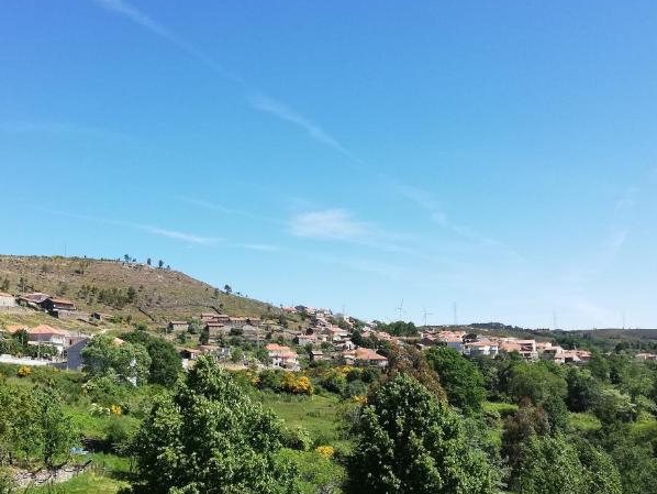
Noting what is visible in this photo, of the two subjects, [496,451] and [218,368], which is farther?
[496,451]

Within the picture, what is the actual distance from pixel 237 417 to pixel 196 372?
12.7ft

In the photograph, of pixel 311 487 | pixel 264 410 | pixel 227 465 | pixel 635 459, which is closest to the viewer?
pixel 227 465

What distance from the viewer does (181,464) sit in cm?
2074

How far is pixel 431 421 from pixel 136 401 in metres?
47.8

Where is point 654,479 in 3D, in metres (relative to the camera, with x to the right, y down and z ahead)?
(30.66, 22.25, 64.34)

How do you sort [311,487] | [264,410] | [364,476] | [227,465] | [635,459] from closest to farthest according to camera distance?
[227,465]
[264,410]
[364,476]
[311,487]
[635,459]

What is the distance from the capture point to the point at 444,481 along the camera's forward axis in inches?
1273

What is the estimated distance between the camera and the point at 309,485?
166 ft

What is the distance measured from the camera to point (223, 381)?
24060mm

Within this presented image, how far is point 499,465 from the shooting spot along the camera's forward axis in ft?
233

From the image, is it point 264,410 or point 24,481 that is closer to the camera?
point 264,410

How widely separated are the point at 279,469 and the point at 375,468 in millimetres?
13660

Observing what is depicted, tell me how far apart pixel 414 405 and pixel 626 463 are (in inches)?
1821

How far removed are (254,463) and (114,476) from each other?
29.2 metres

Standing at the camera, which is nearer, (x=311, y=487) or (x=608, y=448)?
(x=311, y=487)

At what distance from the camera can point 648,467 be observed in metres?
67.7

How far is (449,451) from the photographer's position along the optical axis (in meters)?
33.5

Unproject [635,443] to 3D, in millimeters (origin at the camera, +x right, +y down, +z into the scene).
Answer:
(36974, 24192, 82176)

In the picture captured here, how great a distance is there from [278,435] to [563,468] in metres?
38.7

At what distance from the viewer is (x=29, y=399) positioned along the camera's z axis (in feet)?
136

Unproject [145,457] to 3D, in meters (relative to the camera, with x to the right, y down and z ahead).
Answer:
(-6.84, 7.86, 23.13)

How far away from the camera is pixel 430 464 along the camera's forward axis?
32.3m
